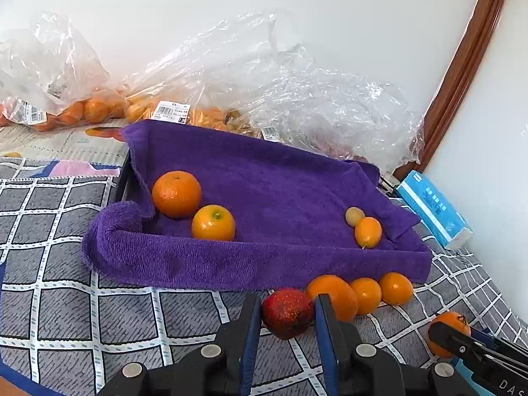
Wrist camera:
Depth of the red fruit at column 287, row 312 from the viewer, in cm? 10.8
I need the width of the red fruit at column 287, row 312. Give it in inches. 0.9
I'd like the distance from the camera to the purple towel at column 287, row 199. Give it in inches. 11.9
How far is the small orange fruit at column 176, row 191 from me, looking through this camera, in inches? 7.4
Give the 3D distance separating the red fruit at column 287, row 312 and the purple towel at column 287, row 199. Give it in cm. 20.7
